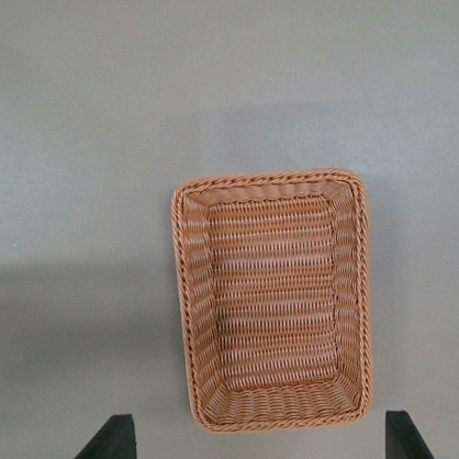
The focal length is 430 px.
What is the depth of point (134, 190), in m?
0.576
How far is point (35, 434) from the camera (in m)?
0.623
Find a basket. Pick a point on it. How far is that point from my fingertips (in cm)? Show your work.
Where the fingertips would meet: at (261, 419), depth ~ 16.4 cm
Basket: at (270, 298), depth ~ 59.3 cm
Forward = object depth - fingertip depth = 59.3 - 16.4 = 42.9 cm
Right of the fingertips ~ -1.5 cm
Down from the fingertips ~ -1.4 cm
Straight-line distance = sqrt(forward**2 + right**2 + down**2) = sqrt(42.9**2 + (-1.5)**2 + (-1.4)**2) = 42.9 cm
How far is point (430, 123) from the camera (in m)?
0.566
